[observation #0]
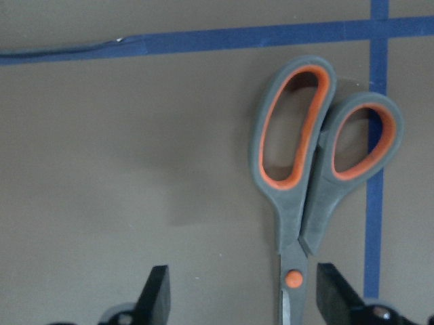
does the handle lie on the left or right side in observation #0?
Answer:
Right
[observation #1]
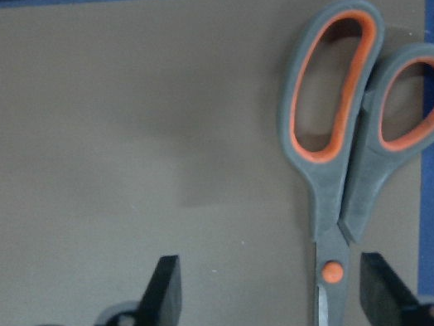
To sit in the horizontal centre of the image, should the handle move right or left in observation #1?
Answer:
Left
